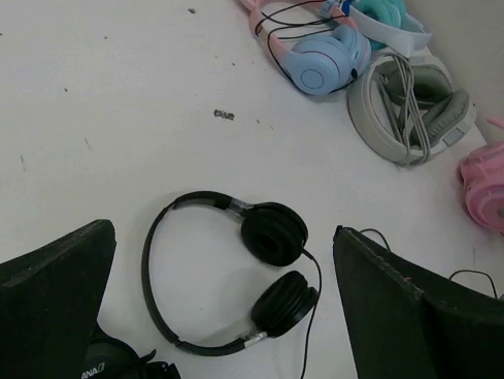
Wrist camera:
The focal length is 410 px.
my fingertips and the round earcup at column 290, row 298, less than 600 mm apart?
yes
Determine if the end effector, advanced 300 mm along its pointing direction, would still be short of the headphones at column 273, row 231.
no
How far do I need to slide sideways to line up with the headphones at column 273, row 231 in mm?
right: 41 mm
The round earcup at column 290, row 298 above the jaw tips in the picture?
no
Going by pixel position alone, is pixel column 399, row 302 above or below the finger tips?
below
